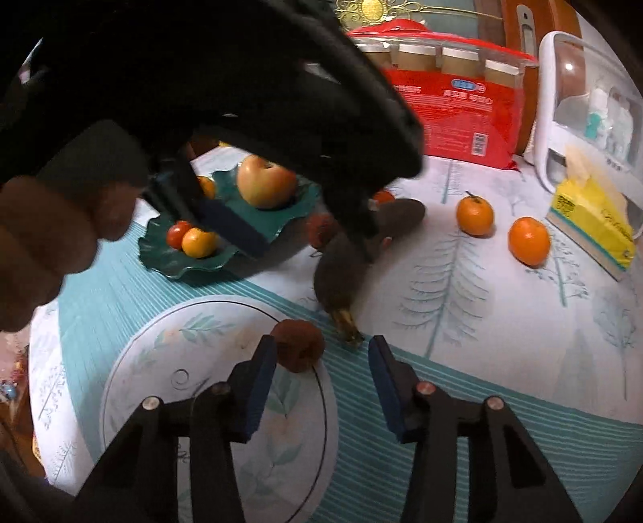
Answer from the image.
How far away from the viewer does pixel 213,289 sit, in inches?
7.9in.
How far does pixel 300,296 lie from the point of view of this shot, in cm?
18.2cm.
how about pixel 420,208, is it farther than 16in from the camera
No.
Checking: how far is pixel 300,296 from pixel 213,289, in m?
0.082m.
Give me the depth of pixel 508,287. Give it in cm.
15.5cm.
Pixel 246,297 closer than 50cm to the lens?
Yes.
